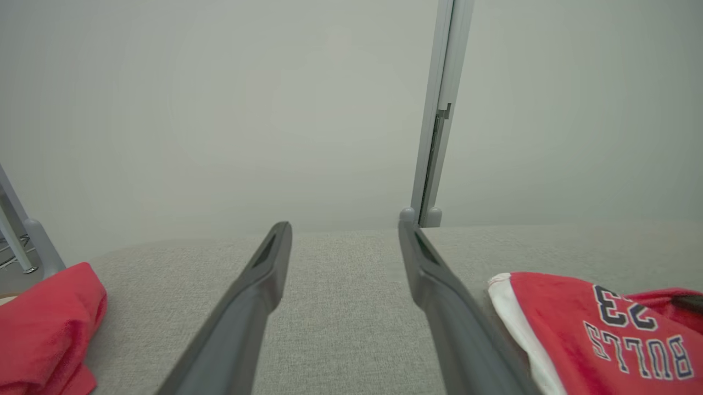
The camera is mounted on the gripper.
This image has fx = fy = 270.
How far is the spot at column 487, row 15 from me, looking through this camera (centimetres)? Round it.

The camera is 53 centimetres from the spot at column 487, row 15.

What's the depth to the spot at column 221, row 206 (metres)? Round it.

Depth: 0.67 metres.

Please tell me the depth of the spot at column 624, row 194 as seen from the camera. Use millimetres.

Estimated at 768 millimetres.

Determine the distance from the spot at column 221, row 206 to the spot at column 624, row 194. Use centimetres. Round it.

115 centimetres

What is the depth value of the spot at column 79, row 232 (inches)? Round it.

Somewhere near 26 inches.

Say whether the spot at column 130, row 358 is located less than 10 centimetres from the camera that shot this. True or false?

false

